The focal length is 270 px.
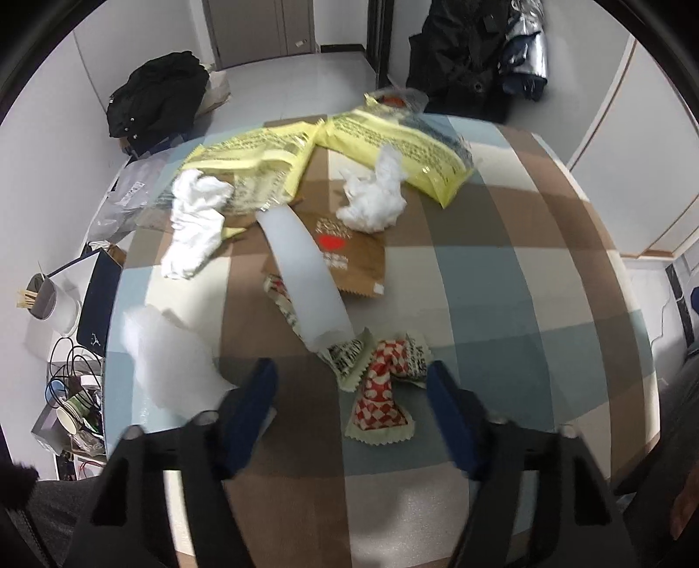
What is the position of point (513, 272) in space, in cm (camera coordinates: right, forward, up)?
(10.8, 15.2, 1.7)

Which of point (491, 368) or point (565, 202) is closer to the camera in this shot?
point (491, 368)

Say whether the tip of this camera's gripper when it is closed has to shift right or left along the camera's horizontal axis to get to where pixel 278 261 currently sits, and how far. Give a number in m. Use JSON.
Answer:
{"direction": "left", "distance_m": 0.033}

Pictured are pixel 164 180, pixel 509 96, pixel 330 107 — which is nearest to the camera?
pixel 164 180

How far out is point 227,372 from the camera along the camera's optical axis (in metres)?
0.13

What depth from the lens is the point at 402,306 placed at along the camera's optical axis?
0.14 meters

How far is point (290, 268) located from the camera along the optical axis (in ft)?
0.39

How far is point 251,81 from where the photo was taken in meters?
1.23

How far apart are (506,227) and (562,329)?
8.3 cm

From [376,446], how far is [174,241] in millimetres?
164

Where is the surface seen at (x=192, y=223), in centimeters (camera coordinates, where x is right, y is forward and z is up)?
(-8.9, 13.0, 4.3)

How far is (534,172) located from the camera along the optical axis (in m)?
0.20

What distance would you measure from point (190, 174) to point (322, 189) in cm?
9.1

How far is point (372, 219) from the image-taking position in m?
0.14

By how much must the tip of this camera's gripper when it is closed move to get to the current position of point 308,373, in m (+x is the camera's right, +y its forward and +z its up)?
(-0.019, -0.003, -0.003)

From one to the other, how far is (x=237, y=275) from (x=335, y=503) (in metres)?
0.14

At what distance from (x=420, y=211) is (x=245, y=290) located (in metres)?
0.12

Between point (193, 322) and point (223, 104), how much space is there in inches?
60.96

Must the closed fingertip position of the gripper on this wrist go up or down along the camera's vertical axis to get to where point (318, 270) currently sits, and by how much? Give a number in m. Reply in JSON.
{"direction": "up", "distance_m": 0.047}

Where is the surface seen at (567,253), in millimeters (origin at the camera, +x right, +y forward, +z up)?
(175, 159, 35)

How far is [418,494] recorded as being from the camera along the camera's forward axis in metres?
0.10

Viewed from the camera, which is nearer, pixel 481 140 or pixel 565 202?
pixel 565 202

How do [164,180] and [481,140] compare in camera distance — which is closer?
[164,180]

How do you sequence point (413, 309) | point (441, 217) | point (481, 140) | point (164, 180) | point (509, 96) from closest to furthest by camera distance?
point (413, 309), point (441, 217), point (164, 180), point (481, 140), point (509, 96)

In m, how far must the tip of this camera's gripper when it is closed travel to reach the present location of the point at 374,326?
0.03

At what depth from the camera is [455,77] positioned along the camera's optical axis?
0.30 metres

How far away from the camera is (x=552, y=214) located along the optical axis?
0.576ft
